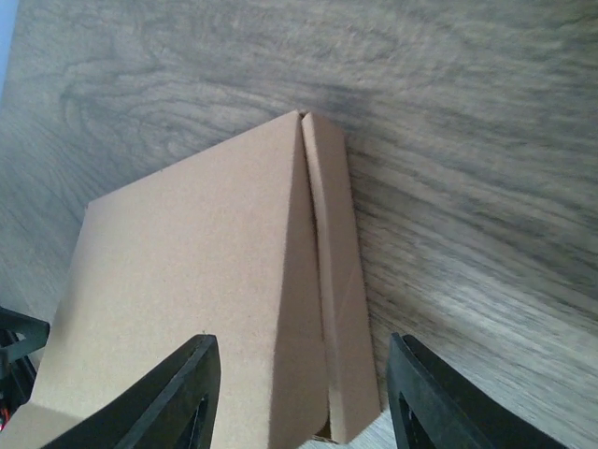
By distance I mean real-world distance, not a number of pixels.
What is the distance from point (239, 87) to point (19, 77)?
425 mm

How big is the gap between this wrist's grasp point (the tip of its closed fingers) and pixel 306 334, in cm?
3.8

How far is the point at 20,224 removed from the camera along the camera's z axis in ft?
1.45

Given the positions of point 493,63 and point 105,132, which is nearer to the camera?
point 493,63

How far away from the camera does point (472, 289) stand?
14.0 cm

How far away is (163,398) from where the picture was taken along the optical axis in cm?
6.3

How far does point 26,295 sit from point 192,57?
0.35m

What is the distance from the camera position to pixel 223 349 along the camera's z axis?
135 mm

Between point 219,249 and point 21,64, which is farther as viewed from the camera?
point 21,64

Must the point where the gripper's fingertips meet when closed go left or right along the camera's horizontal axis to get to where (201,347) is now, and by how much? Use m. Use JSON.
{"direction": "left", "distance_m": 0.024}

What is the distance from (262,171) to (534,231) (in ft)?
0.35

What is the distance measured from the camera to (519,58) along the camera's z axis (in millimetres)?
134

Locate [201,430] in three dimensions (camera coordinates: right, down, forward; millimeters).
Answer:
(-22, 48, 84)

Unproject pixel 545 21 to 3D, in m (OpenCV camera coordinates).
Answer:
(0.090, -0.073, 0.130)

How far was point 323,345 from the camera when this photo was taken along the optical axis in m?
0.14

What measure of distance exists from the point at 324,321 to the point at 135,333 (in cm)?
9.8

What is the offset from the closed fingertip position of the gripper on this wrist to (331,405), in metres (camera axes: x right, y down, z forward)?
(0.011, 0.033, 0.039)

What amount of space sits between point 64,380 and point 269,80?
8.26 inches

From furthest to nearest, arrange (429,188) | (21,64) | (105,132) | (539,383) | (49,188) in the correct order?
(21,64), (49,188), (105,132), (429,188), (539,383)

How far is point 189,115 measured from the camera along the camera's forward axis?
25.1cm

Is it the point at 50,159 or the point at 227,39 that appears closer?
the point at 227,39

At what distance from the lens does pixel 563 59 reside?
0.13 meters

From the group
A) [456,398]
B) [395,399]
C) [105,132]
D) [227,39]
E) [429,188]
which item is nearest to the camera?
[456,398]

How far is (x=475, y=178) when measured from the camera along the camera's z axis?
0.465ft

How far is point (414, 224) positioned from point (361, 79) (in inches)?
2.92

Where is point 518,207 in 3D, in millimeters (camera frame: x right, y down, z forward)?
(81, -6, 132)

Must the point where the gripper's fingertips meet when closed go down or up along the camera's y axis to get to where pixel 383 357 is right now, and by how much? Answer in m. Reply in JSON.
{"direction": "down", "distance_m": 0.024}
